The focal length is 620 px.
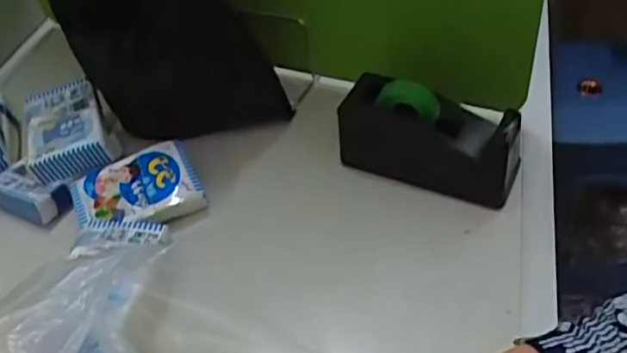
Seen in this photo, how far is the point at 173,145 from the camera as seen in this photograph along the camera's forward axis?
558 mm

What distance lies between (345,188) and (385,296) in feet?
0.430

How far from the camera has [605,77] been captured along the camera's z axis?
1.042m

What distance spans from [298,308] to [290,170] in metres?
0.154

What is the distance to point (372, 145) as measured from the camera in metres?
0.534

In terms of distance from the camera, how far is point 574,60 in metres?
0.938

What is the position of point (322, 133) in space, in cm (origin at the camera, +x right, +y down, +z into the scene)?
(0.8, -4.0, 57.4)

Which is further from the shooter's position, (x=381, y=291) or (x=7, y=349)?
(x=381, y=291)

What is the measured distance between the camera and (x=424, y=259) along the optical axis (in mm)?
595

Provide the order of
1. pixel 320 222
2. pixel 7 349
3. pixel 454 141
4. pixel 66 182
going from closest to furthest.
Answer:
pixel 7 349
pixel 454 141
pixel 66 182
pixel 320 222

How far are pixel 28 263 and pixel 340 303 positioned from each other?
1.005ft

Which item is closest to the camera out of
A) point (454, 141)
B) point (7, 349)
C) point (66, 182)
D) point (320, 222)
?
point (7, 349)

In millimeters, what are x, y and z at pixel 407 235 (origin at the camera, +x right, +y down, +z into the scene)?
(90, 56, 587)

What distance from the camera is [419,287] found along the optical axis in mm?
619

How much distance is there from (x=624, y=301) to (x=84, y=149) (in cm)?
44.2

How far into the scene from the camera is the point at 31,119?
1.972 feet

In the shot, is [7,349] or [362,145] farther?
[362,145]

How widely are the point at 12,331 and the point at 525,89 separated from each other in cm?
46.0

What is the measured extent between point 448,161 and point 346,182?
10.6cm

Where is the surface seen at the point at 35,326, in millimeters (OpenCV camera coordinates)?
(-144, 78, 320)

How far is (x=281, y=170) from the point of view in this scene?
0.625 metres

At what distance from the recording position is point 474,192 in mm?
516
